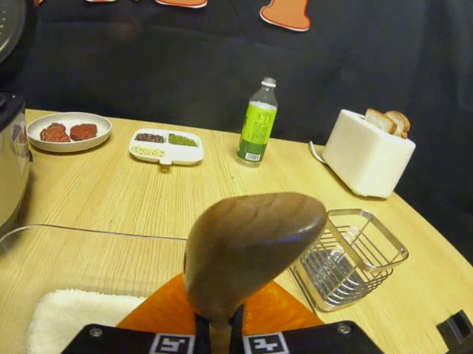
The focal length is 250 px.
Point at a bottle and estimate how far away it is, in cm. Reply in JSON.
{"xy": [257, 121], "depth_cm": 51.4}
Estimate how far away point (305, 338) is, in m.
0.062
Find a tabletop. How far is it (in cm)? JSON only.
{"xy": [120, 198], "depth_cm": 36.5}
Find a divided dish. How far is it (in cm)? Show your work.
Pixel: (168, 148)
Edge pixels: (130, 143), (203, 152)
Size in the image = sqrt((203 - 130)^2 + (152 - 143)^2) = 74 px
True size ≈ 16.3 cm
Depth = focal length * true size / size in the image = 250 * 16.3 / 74 = 55.1 cm
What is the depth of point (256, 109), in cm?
50.8
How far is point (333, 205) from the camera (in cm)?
44.7
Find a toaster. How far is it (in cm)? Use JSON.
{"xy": [367, 150], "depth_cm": 47.3}
